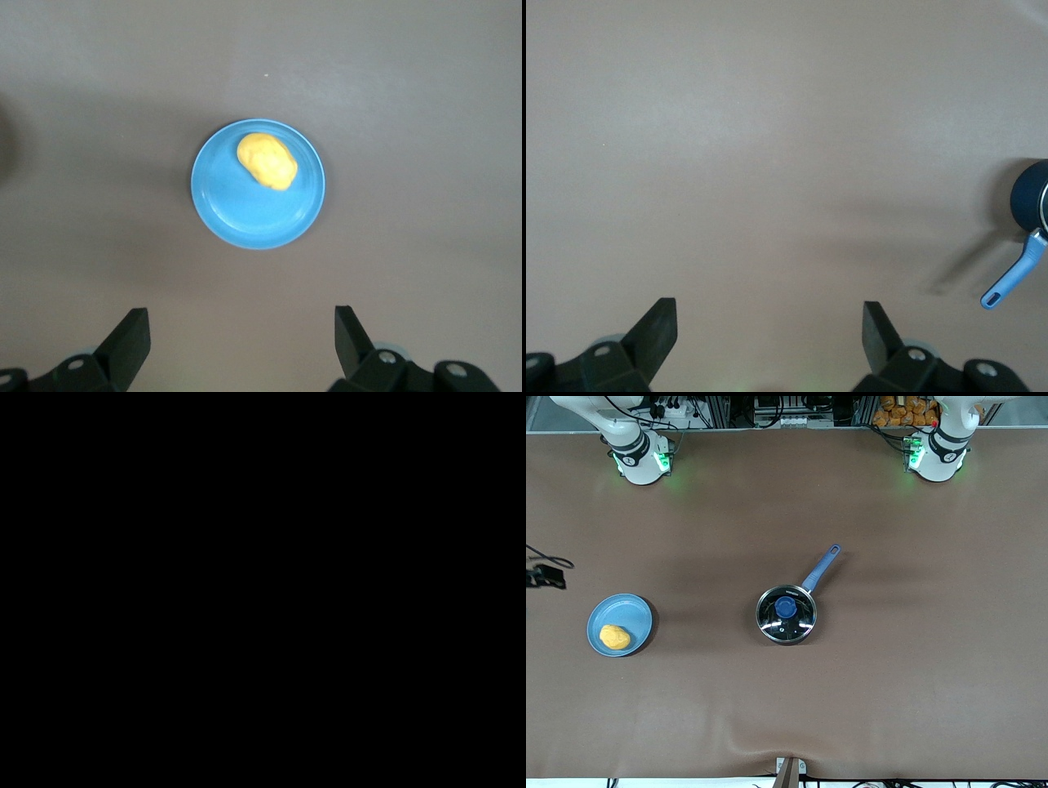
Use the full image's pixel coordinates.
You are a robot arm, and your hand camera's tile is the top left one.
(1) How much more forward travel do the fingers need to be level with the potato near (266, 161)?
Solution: Measured along the approach axis, the fingertips are short of the potato near (266, 161) by 26.6 cm.
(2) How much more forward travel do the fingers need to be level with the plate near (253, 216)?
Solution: Measured along the approach axis, the fingertips are short of the plate near (253, 216) by 32.6 cm.
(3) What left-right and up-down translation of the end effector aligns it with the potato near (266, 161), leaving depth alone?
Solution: The planar move that aligns the end effector with the potato near (266, 161) is 1.8 cm to the right and 7.7 cm up.
